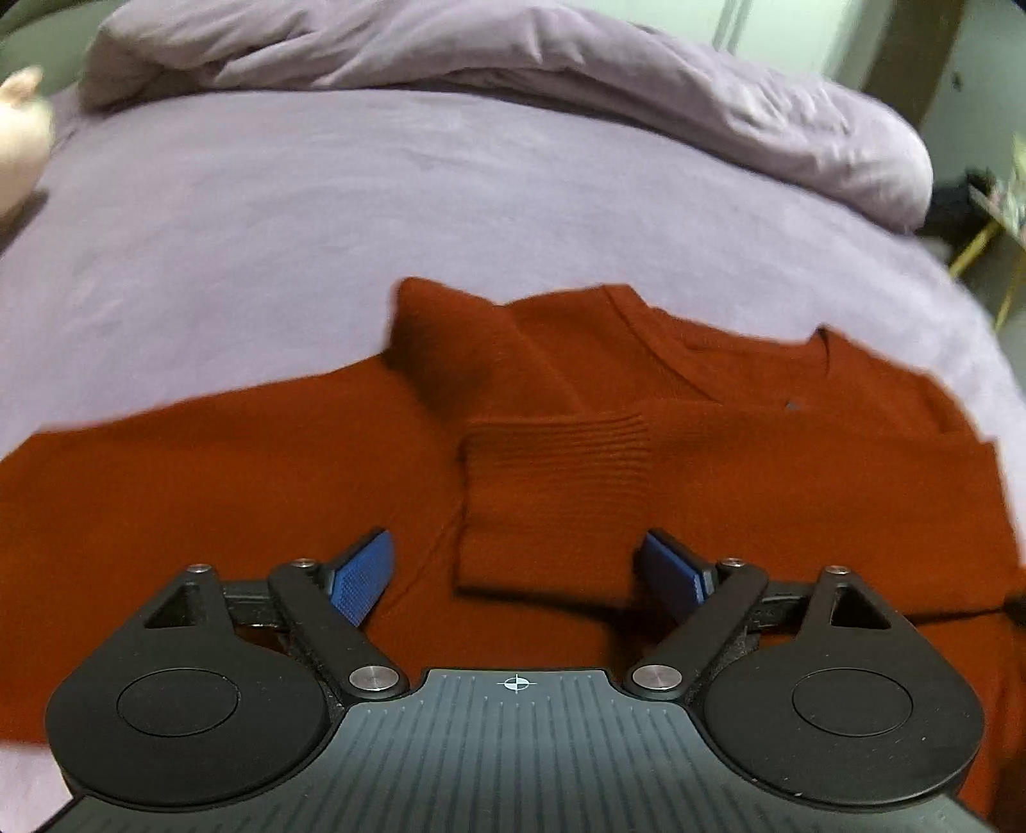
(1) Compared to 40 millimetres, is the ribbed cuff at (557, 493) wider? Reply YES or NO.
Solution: YES
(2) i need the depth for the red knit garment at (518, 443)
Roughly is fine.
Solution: ~169 millimetres
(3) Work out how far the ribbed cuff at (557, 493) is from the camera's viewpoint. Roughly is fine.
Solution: ~161 millimetres
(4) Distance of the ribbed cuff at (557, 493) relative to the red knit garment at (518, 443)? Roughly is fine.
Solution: ~23 millimetres
